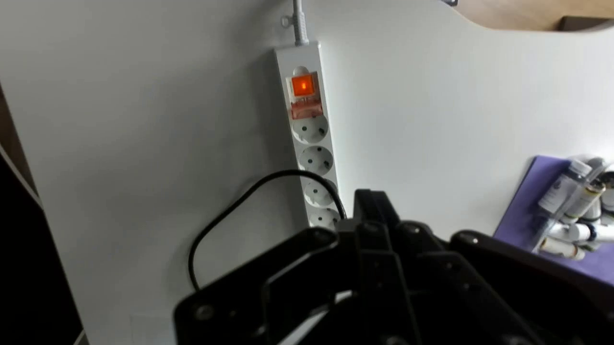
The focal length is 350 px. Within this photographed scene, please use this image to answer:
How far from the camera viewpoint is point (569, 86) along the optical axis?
0.428m

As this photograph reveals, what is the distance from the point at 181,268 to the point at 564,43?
579mm

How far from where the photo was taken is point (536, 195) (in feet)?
1.602

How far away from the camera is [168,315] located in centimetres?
56.9

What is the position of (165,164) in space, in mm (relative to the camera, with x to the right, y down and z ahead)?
(-184, -13, 451)

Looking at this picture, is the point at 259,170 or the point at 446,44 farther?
the point at 259,170

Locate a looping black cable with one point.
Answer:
(230, 208)

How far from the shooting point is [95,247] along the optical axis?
1.669 feet

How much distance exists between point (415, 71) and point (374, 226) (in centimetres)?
33.1

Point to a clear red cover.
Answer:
(307,109)

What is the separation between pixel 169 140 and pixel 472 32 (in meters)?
0.378

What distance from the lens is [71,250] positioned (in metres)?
0.510

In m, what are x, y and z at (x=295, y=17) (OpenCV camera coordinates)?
(-0.014, -0.161, 0.361)

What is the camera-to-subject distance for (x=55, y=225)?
492 mm

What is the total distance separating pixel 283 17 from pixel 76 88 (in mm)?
256

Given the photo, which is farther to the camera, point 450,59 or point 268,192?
point 268,192

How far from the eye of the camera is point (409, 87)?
1.378ft

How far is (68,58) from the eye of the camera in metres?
0.396

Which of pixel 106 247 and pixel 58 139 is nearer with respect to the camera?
pixel 58 139
